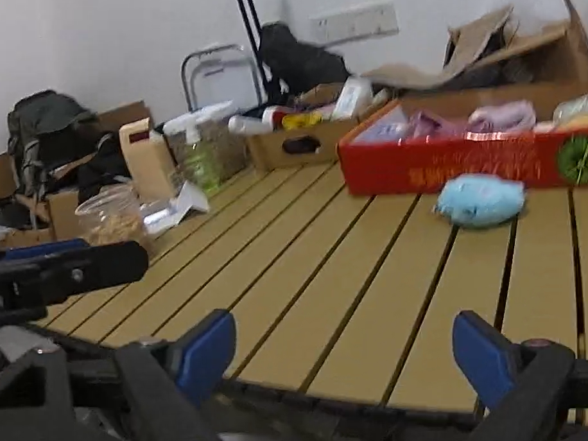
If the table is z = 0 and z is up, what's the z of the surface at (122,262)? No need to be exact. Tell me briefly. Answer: Its height is 15 cm.
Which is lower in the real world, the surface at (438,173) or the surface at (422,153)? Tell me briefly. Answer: The surface at (438,173) is lower.
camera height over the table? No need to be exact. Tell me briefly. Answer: It's 22 cm up.
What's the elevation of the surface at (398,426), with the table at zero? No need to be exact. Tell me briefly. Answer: Its height is 0 cm.
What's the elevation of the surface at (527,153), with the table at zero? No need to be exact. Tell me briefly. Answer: Its height is 5 cm.
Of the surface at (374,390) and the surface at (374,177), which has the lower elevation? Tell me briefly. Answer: It's the surface at (374,390).
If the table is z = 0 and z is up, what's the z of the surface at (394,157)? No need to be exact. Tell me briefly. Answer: Its height is 5 cm.
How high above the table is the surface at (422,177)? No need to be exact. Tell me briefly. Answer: It's 2 cm up.
